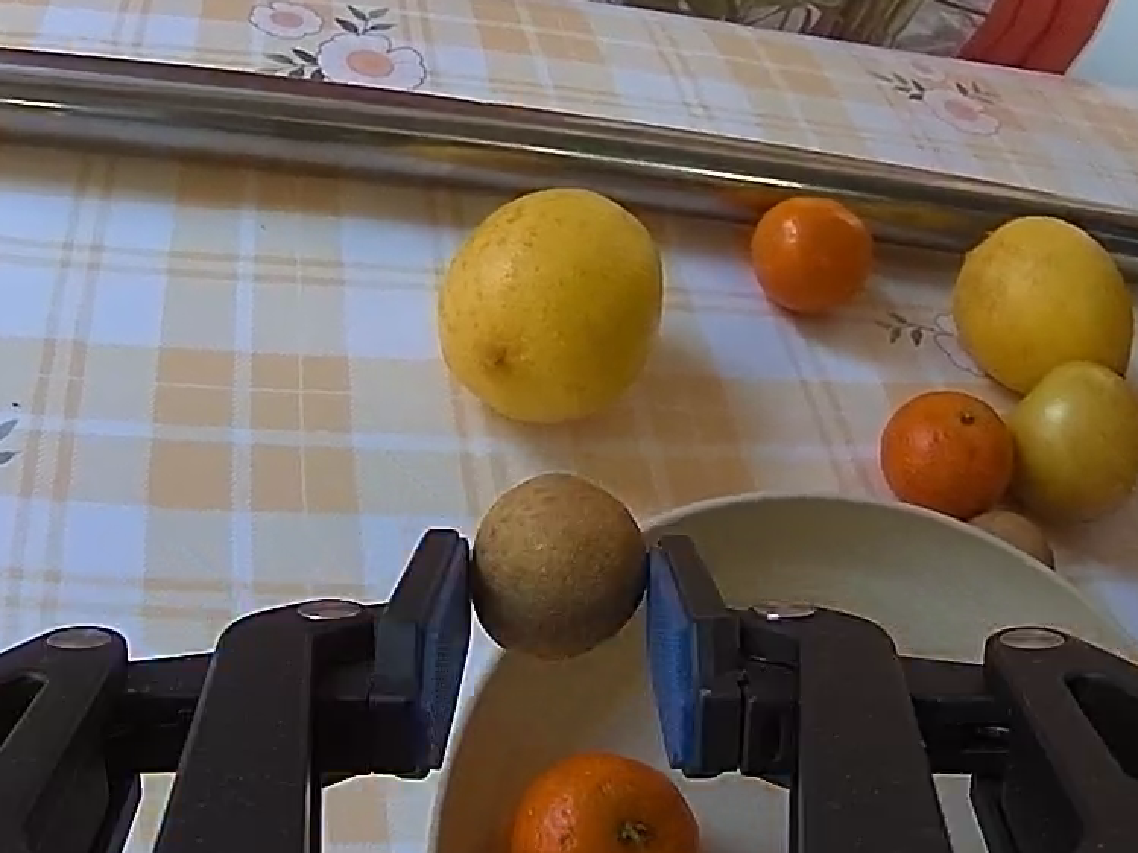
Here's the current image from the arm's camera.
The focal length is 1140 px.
Which horizontal direction in the frame leads the yellow-green fruit located at <550, 300> to the cream plate located at <921, 575>? right
Would the robot find the yellow-green fruit located at <550, 300> narrow enough for its fingers, which open to 24 millimeters? (yes/no) No.
Which is it in the photo: is the yellow fruit located at <1040, 300> to the left or to the right of the yellow-green fruit located at <550, 300>? right
